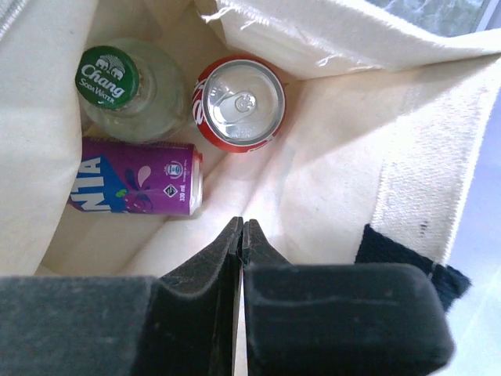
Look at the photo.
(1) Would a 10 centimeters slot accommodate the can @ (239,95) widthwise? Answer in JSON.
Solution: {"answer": true}
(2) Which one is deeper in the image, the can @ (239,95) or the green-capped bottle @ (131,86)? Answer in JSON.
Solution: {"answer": "can"}
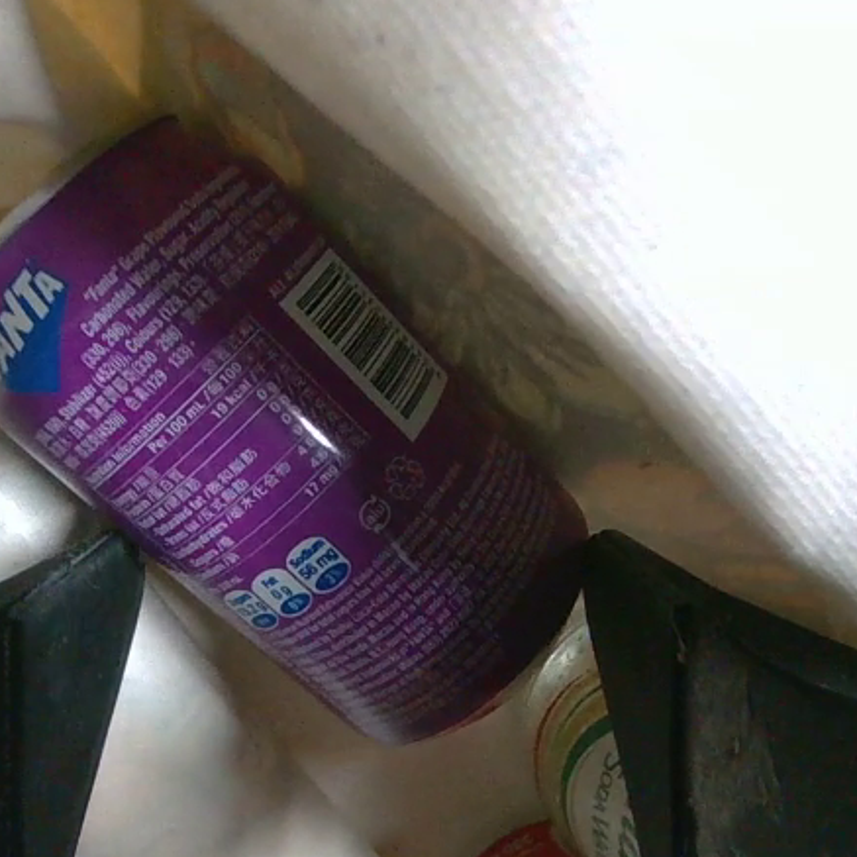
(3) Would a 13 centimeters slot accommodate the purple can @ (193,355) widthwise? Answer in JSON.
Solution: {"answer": true}
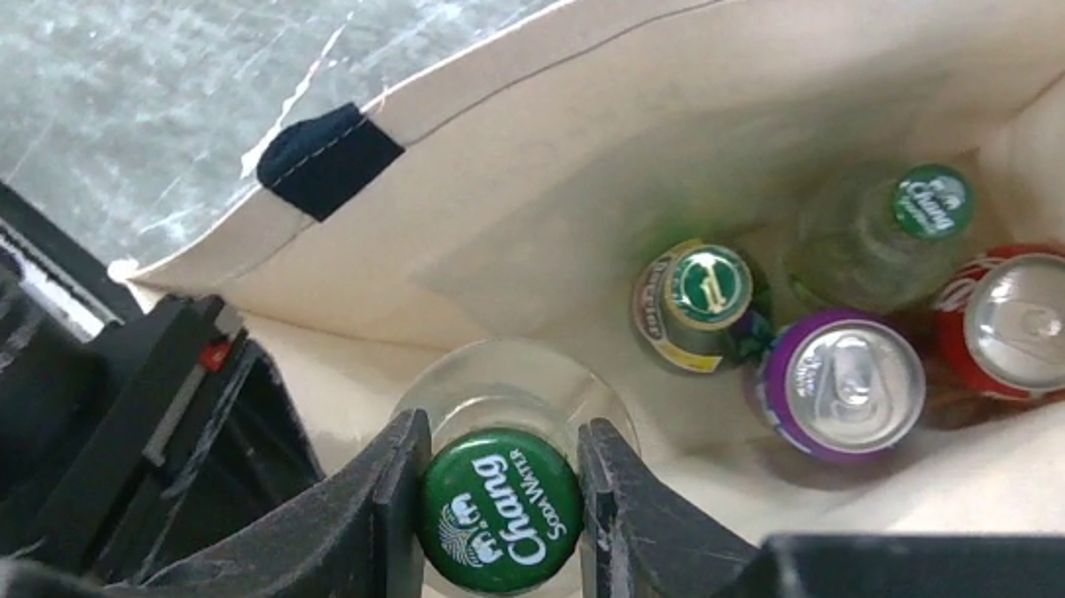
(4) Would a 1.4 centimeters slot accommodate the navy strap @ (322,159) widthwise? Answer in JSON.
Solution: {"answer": false}
